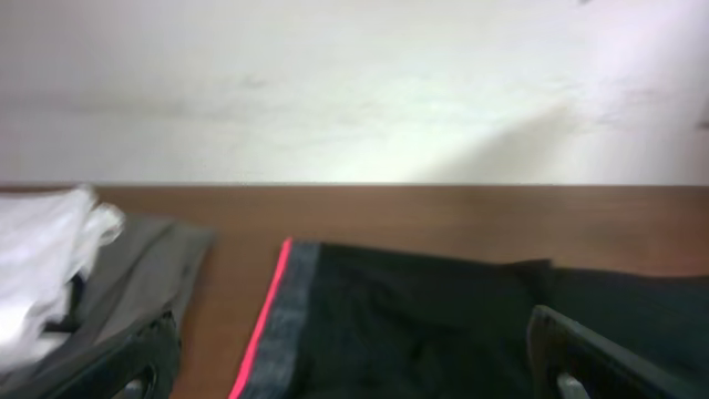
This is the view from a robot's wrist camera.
The remaining forward travel before the fingers are even with the grey garment at (x=144, y=276) is 0.192 metres.
For the TCP to aim directly at the black fabric at (x=414, y=330), the required in-plane correction is 0.058 metres right and 0.198 metres down.
The sideways correction needed to align the end effector with the grey garment at (x=144, y=276) is 0.193 metres left.
To reach the white garment at (x=55, y=231), the hand has to go left.
For the fingertips to be even with the black fabric at (x=414, y=330), the arm must advance 0.190 metres.
